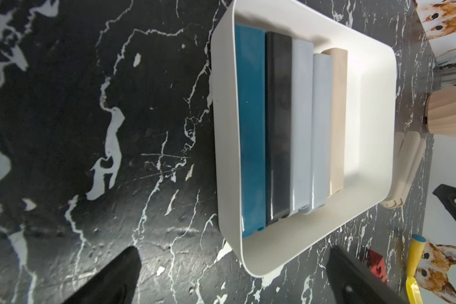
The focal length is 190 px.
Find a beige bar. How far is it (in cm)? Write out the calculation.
Pixel: (338, 54)
Endpoints: (334, 47), (341, 189)
Apparent size = sqrt((341 - 334)^2 + (189 - 47)^2) = 142 px
Physical size ≈ 13.1 cm
Distance = focal length * physical size / apparent size = 190 * 13.1 / 142 = 17.5 cm
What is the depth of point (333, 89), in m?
0.178
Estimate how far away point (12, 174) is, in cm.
9.4
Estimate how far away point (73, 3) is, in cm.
10.3
